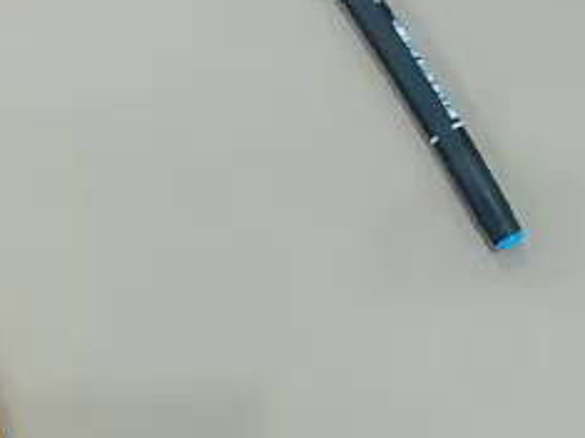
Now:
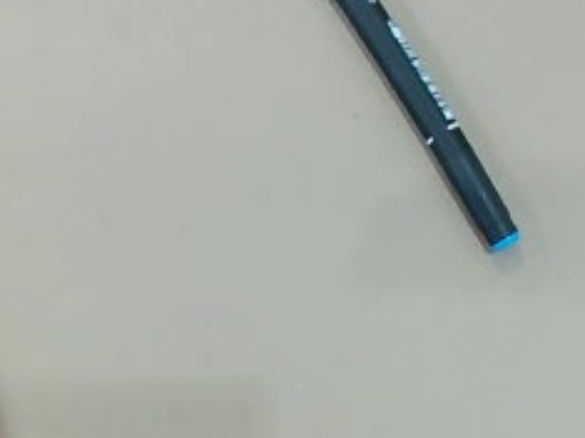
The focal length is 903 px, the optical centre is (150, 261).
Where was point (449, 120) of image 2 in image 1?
[453, 119]
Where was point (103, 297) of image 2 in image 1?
[107, 295]
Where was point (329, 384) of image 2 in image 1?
[333, 383]
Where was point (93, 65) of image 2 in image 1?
[98, 64]
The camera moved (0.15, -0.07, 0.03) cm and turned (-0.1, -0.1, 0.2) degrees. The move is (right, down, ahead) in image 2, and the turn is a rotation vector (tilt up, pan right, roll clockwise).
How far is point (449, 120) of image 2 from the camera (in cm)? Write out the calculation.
Same point in image 1: (453, 119)
Lens distortion: too large to triangulate
Depth ~ 23.7 cm
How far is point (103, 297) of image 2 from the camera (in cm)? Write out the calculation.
Same point in image 1: (107, 295)
Lens distortion: small
Corrected for the turn = (107, 295) rotated by (0.1, 0.1, -0.2) degrees = (109, 294)
Disparity in x = 109 - 103 = 6 px, too small to triangulate
Depth ~ 25.4 cm
